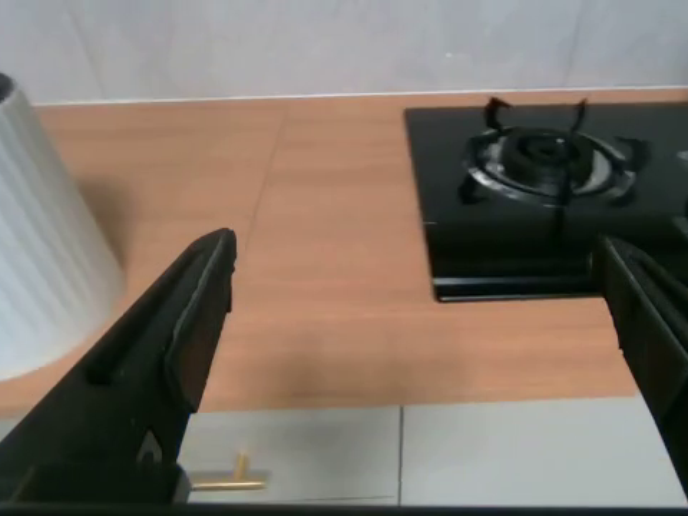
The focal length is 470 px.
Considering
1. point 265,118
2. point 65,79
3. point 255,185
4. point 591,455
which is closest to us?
point 591,455

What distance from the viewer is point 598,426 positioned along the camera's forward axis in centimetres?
36.1

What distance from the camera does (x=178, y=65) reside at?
78.5 cm

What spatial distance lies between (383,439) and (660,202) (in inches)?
15.74

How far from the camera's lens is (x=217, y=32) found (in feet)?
2.451

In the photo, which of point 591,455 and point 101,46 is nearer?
point 591,455

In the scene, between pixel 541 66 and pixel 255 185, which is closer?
pixel 255 185

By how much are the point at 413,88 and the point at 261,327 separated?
56.2 cm

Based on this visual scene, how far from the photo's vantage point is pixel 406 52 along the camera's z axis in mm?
758

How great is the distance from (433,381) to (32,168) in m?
0.339

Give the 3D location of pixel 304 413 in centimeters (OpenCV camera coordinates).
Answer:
(-2.9, 11.5, 35.0)

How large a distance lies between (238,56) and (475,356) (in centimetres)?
63.3

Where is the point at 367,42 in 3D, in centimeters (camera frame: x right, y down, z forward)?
(3.9, -34.6, 74.9)

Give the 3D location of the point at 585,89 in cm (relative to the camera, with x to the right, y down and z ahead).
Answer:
(42.1, -29.4, 78.6)

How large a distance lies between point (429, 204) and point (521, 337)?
0.604ft

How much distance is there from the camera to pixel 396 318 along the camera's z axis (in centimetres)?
39.9

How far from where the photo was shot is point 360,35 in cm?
74.3

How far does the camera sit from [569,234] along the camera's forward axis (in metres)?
0.466

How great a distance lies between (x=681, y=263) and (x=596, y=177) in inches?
5.83

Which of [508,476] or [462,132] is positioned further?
[462,132]

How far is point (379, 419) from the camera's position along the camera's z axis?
1.295 ft

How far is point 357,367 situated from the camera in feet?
1.207

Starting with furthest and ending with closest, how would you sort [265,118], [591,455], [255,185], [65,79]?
[65,79], [265,118], [255,185], [591,455]
